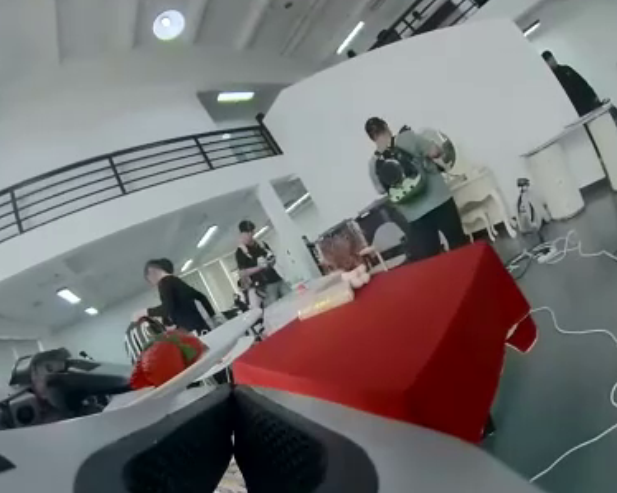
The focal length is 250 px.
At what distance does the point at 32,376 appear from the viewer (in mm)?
123

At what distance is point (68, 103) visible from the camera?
253.9 cm

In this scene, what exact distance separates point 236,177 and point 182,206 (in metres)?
1.103

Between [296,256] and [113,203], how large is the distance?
291.0 cm

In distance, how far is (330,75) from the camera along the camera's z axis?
3.577m

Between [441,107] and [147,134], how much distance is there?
4.189 meters

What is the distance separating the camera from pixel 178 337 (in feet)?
0.568

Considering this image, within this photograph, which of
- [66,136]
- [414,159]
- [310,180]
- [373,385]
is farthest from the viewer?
[310,180]

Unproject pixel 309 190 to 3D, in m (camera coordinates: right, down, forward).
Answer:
(0.034, -1.032, 4.650)

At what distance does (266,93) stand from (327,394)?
7.063 metres

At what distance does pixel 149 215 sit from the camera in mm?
2851

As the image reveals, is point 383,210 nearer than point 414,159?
No

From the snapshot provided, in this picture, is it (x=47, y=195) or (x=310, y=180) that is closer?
(x=47, y=195)

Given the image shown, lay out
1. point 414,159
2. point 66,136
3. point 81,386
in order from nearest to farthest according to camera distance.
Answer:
point 81,386 < point 414,159 < point 66,136

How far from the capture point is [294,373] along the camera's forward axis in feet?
1.780

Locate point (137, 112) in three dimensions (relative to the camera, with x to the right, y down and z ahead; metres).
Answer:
(-2.717, -2.376, 3.307)

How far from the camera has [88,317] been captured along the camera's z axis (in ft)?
13.179

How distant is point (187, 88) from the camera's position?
4.073m

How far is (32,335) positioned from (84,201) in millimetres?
3895

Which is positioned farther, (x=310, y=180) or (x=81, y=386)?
(x=310, y=180)

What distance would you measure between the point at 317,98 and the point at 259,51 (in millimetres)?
3521

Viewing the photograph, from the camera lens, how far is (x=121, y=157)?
292.6 centimetres

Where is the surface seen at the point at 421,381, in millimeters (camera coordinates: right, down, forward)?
(182, 199, 356)
